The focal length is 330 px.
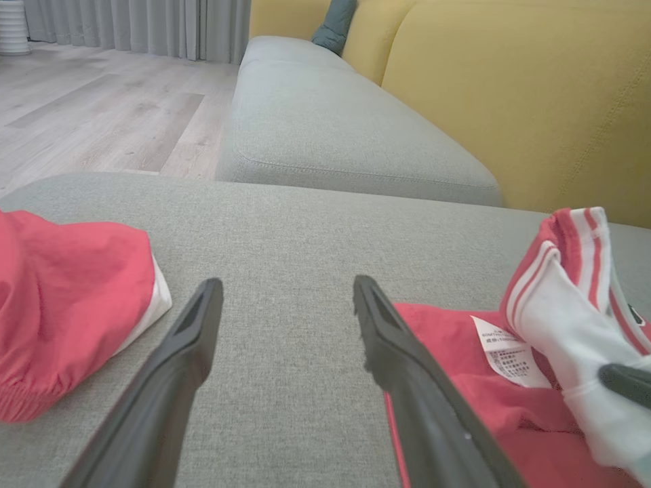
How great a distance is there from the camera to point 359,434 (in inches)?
6.90

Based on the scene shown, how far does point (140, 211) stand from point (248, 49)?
6.553 ft

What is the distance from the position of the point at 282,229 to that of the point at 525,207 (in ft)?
1.923

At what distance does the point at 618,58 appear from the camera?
0.562 m

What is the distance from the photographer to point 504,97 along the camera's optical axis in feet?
2.562

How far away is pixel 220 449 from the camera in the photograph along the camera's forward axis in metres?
0.154

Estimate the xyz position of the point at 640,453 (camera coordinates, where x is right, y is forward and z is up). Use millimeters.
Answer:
(122, 130, -81)

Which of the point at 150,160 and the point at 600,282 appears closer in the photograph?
the point at 600,282

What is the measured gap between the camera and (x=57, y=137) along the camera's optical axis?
1.230m

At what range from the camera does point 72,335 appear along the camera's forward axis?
15.9cm

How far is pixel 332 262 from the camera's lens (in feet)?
0.940

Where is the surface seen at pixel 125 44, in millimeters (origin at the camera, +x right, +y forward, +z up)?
(-1896, 2979, 1918)

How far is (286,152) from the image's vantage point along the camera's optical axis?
0.585 metres

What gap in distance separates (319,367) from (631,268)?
1.278 feet

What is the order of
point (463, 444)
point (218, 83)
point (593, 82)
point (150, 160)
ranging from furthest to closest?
point (218, 83) > point (150, 160) > point (593, 82) > point (463, 444)

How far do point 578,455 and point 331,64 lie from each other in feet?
5.424

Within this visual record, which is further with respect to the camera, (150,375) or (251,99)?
(251,99)
